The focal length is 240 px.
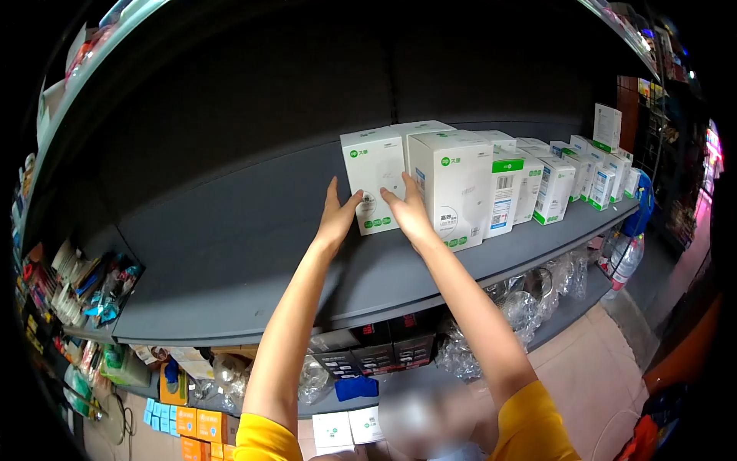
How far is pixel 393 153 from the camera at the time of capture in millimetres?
401

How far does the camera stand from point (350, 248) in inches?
18.19

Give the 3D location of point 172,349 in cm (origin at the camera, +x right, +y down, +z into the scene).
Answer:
(-66.6, 40.2, 51.2)

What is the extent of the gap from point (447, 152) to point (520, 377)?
0.294 metres

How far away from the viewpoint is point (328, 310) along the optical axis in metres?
0.356

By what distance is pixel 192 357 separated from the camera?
52.6cm

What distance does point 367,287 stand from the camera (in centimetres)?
37.7

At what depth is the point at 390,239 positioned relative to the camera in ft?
1.512

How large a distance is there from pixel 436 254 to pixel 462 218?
0.111 m

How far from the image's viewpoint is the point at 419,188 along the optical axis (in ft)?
1.247

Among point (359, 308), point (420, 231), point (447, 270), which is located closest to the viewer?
point (447, 270)

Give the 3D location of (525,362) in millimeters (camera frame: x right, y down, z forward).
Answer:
(168, 141, 184)

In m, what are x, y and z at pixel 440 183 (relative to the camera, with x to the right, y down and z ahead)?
(0.101, -0.068, 0.324)

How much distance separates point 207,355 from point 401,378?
609 mm

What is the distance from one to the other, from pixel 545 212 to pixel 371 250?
387 mm

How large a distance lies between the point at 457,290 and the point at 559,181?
345 mm

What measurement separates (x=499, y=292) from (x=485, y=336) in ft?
1.360

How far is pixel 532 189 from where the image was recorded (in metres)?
0.396

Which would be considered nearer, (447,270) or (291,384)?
(291,384)

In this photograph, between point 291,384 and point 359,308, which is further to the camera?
point 359,308

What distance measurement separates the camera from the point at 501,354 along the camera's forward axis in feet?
0.655

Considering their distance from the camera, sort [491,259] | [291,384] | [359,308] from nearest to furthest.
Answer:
[291,384], [359,308], [491,259]

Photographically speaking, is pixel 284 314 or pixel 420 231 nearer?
pixel 284 314
